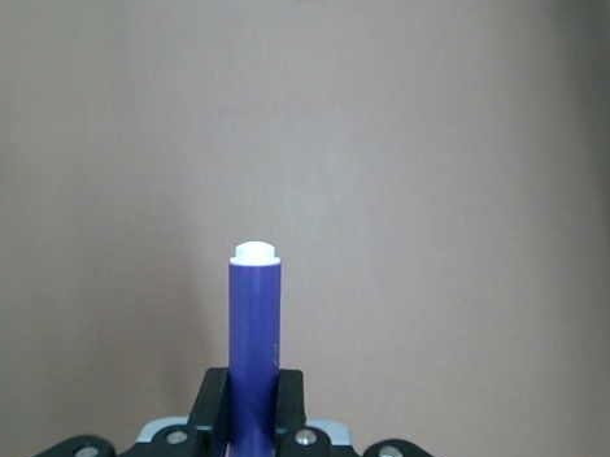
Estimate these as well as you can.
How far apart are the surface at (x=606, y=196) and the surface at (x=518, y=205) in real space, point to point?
approx. 7.9 cm
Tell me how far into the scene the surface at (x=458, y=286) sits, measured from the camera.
approx. 41.2 cm
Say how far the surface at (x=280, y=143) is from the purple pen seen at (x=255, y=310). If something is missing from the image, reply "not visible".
approx. 26.5 cm
